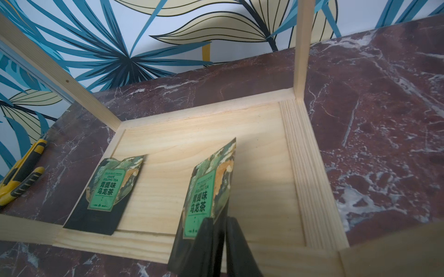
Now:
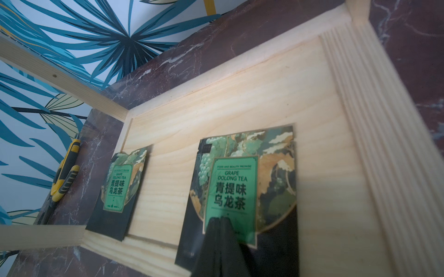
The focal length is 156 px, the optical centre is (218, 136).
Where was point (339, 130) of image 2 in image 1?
[285, 159]
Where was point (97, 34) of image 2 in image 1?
[97, 47]
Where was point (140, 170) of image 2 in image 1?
[134, 174]
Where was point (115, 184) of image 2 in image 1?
[106, 185]
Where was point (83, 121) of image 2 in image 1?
[50, 122]
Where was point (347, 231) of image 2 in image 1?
[284, 214]
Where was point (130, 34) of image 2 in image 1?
[130, 56]
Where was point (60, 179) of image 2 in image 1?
[14, 180]
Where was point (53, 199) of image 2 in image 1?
[1, 202]
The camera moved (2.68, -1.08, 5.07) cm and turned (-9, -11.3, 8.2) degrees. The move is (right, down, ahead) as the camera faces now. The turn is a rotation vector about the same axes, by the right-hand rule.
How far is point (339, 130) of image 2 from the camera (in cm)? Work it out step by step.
In image 1: (285, 159)
Lens distortion: small
Without the rotation = (285, 159) rotated by (9, 11.3, -8.2) degrees = (326, 122)
Disparity in x = 326 - 339 = -13 px
Pixels from centre = 326 - 218 = 108 px
Depth = (focal length * move right - pixels from centre * move ahead) / disparity = (156 * 2.68 - 108 * 5.07) / (-13) = (418.08 - 547.56) / (-13) = -129.48 / (-13) = 10.0 cm
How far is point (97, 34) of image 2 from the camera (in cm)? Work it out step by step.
In image 1: (97, 47)
Lens distortion: small, but non-square pixels can throw off triangulation
Depth by eye ≈ 36.8 cm
